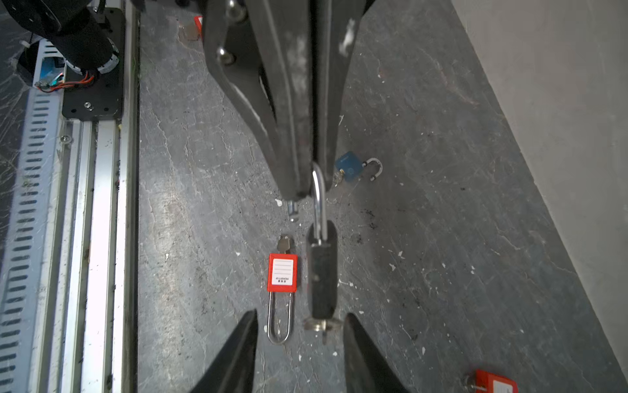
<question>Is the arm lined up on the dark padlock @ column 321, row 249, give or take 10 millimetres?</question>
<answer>Nope.</answer>
